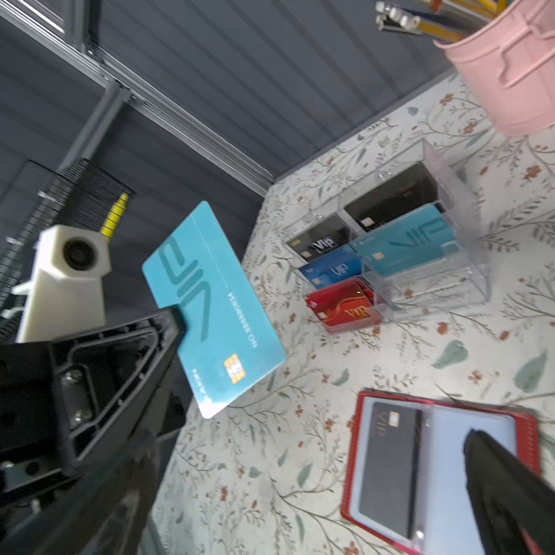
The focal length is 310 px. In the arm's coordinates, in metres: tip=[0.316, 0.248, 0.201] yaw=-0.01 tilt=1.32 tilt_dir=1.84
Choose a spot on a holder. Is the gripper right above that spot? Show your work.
Holder: at (447, 480)
Going straight down, the gripper lands at: (537, 507)
Gap right in the picture ≈ -0.049 m
Gap up in the picture ≈ 0.020 m
Picture right, in the arm's axes = (cos(yaw), sin(yaw)) = (cos(-0.01), sin(-0.01)) = (1.000, -0.010)
Picture up, in the arm's axes = (-sin(yaw), cos(yaw)) = (0.010, 1.000)
Move = gap right × picture right + gap up × picture up = -0.049 × (1.000, -0.010) + 0.020 × (0.010, 1.000) = (-0.049, 0.020) m
New position = tip + move = (0.316, 0.248) + (-0.049, 0.020) = (0.267, 0.268) m
Length of the move = √((-0.049)² + 0.020²) = 0.053 m
Lined up (within 0.02 m)? 0.053 ≥ 0.02, so no
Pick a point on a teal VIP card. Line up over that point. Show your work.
Teal VIP card: at (216, 308)
Going straight down, the gripper lands at: (537, 507)
Gap right in the picture ≈ -0.043 m
Gap up in the picture ≈ 0.063 m
Picture right, in the arm's axes = (cos(yaw), sin(yaw)) = (cos(-0.01), sin(-0.01)) = (1.000, -0.010)
Picture up, in the arm's axes = (-sin(yaw), cos(yaw)) = (0.010, 1.000)
Move = gap right × picture right + gap up × picture up = -0.043 × (1.000, -0.010) + 0.063 × (0.010, 1.000) = (-0.042, 0.063) m
New position = tip + move = (0.316, 0.248) + (-0.042, 0.063) = (0.274, 0.311) m
Length of the move = √((-0.042)² + 0.063²) = 0.076 m
Lined up before moving (within 0.02 m)? 0.076 ≥ 0.02, so no
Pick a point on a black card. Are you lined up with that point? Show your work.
Black card: at (389, 466)
Going straight down, the gripper lands at: (537, 507)
Gap right in the picture ≈ -0.097 m
Gap up in the picture ≈ 0.036 m
Picture right, in the arm's axes = (cos(yaw), sin(yaw)) = (cos(-0.01), sin(-0.01)) = (1.000, -0.010)
Picture up, in the arm's axes = (-sin(yaw), cos(yaw)) = (0.010, 1.000)
Move = gap right × picture right + gap up × picture up = -0.097 × (1.000, -0.010) + 0.036 × (0.010, 1.000) = (-0.097, 0.037) m
New position = tip + move = (0.316, 0.248) + (-0.097, 0.037) = (0.219, 0.285) m
Length of the move = √((-0.097)² + 0.037²) = 0.104 m
Lined up (within 0.02 m)? 0.104 ≥ 0.02, so no
